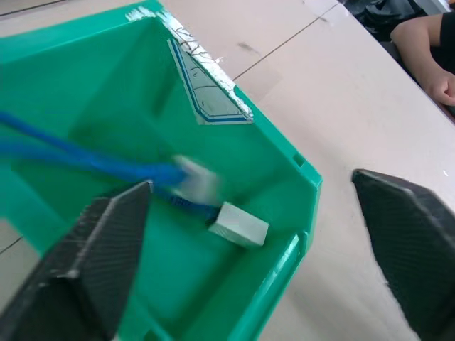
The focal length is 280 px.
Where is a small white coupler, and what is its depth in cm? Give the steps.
Position in the image: (237, 226)
Edge pixels: (217, 216), (264, 239)
Apparent size = √((264 − 217)² + (239 − 216)²) = 52 px
True size ≈ 3.7 cm
Depth = focal length × true size ÷ apparent size = 280 × 3.7 ÷ 52 = 19.9 cm
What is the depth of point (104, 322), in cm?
6.4
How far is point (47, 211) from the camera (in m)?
0.115
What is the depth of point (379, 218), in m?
0.083
